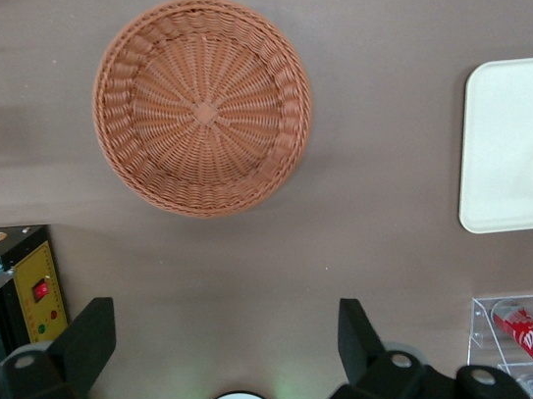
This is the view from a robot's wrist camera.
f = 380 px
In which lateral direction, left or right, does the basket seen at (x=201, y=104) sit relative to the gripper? Left!
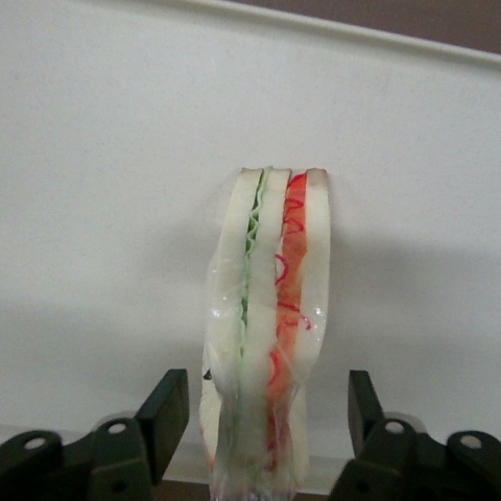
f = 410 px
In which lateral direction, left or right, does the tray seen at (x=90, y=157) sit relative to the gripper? Left!
